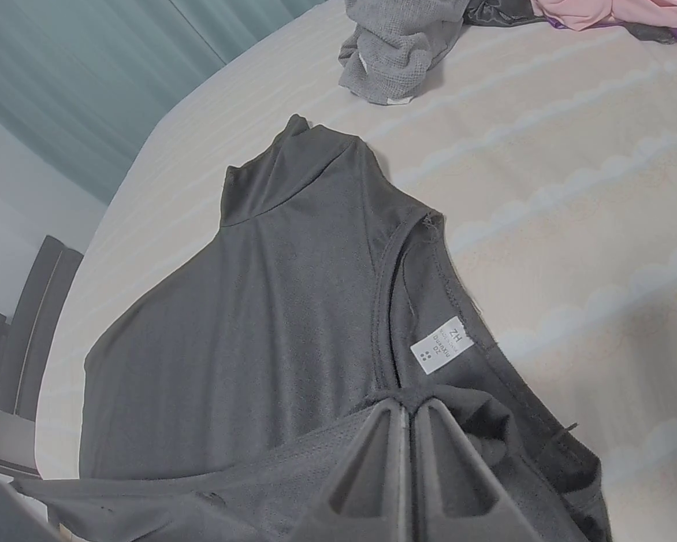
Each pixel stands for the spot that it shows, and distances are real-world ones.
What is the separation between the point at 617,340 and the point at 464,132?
195 millimetres

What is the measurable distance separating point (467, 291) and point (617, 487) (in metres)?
0.132

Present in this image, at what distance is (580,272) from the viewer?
0.430ft

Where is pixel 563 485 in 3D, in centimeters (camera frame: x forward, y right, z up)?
(9.0, 9.0, -9.6)

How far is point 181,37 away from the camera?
1.188m

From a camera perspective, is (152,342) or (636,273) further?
(152,342)

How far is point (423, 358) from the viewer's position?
0.532 feet

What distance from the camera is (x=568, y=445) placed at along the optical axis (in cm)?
10.2

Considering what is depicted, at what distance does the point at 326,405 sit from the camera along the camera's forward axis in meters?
0.182

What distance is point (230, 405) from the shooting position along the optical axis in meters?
0.229

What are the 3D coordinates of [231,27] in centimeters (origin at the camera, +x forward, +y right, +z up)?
(116.4, -56.9, 113.3)

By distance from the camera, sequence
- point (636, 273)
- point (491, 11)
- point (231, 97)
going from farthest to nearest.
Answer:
point (231, 97) > point (491, 11) > point (636, 273)

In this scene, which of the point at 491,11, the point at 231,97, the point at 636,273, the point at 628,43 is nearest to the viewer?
the point at 636,273

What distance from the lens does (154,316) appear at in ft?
1.192

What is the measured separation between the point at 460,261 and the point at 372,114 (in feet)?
0.689

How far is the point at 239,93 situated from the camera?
64.8 cm

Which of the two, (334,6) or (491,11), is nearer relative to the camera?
(491,11)

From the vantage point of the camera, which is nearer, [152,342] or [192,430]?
[192,430]

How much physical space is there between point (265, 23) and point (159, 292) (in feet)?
4.640

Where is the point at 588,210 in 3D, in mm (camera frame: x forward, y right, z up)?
(139, 150, 36)

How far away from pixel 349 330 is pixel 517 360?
0.345 feet

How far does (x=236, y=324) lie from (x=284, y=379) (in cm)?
8.0

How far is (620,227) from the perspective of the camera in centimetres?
12.4
